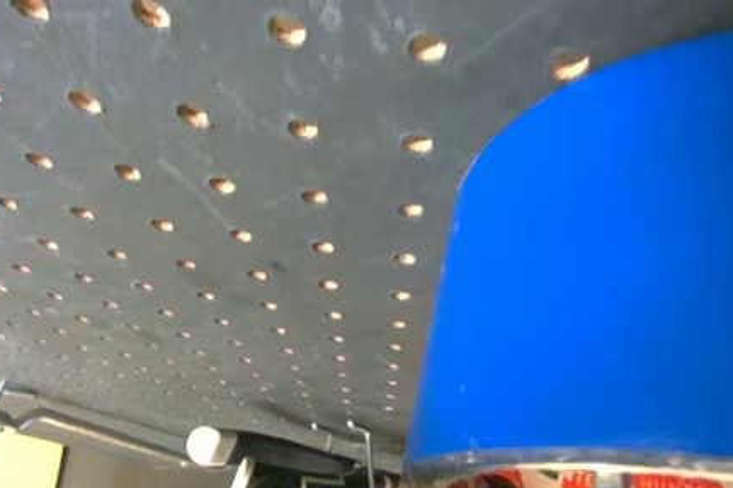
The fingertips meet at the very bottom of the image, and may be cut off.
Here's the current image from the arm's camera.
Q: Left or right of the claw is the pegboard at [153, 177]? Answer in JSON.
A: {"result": "left"}
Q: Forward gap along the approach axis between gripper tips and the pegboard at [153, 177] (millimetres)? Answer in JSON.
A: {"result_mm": 44}
